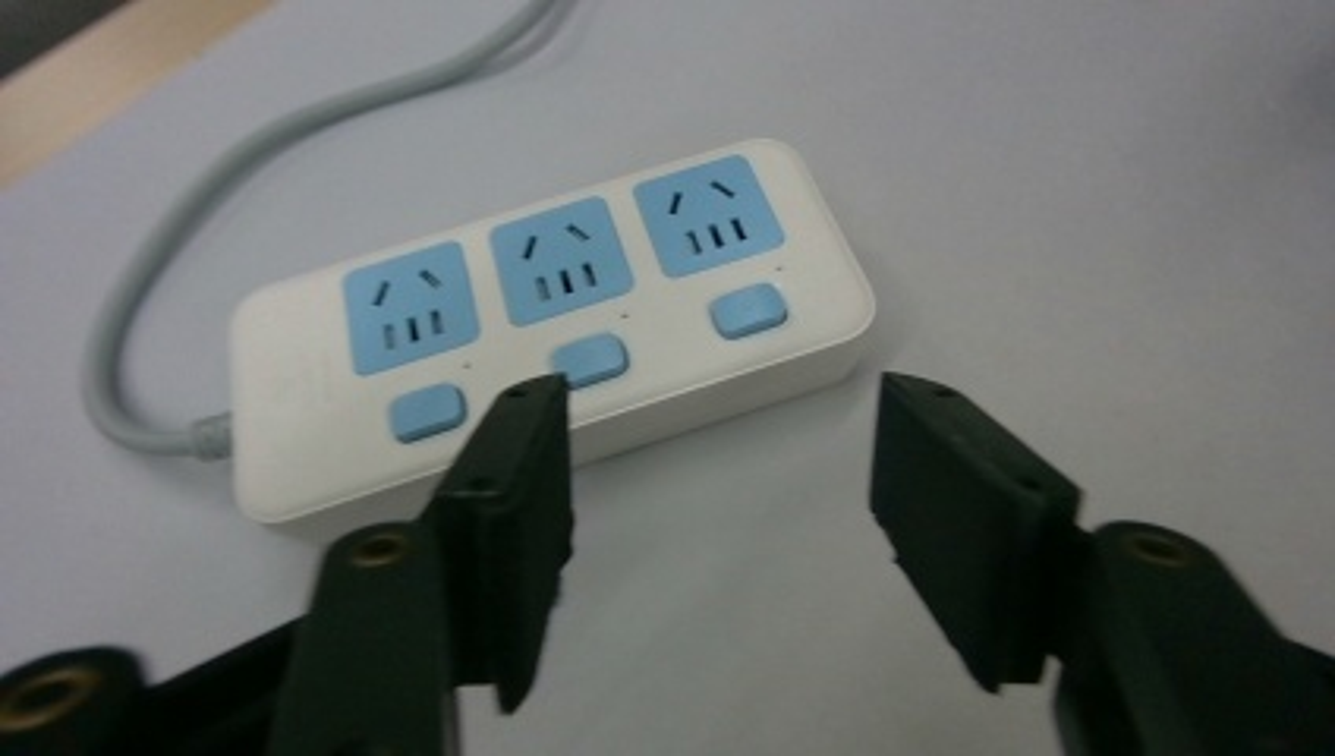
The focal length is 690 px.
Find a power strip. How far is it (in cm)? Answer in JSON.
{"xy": [552, 326], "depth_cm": 17.7}
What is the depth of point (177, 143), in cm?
25.9
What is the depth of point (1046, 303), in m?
0.204
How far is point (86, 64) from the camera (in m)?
0.304
